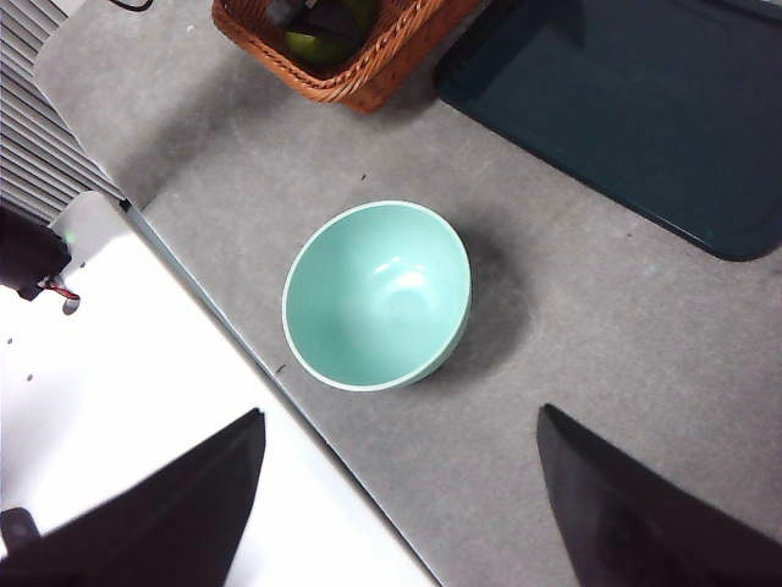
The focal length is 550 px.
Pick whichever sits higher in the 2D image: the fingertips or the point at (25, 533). In the 2D image, the fingertips appear higher than the point at (25, 533).
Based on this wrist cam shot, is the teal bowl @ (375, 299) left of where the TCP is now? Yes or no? Yes
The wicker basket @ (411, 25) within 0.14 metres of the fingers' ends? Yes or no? No
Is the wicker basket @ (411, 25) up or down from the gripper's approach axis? Go up.
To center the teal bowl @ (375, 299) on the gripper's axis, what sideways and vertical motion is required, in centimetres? Go 1.8 centimetres left and 7.1 centimetres down.
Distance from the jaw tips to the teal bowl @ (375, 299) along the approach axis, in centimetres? Around 25.0 centimetres to go.
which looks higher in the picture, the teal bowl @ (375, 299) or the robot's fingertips In the picture, the teal bowl @ (375, 299) appears higher than the robot's fingertips.
